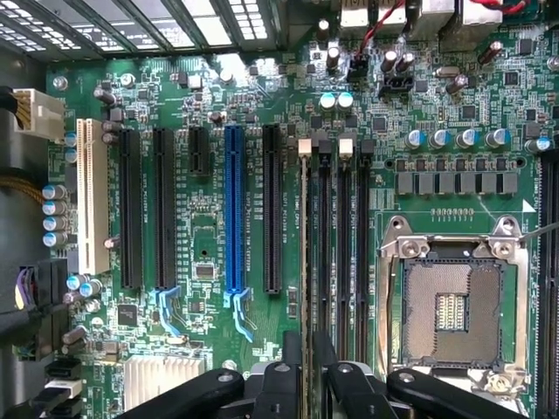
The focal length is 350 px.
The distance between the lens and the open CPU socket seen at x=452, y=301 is 0.182 m.
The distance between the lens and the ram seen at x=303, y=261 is 0.179 m.
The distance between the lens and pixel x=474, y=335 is 0.181 m.
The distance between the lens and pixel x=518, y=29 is 0.176 m.
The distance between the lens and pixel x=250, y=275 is 0.194 m.
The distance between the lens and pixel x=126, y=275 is 0.193 m.
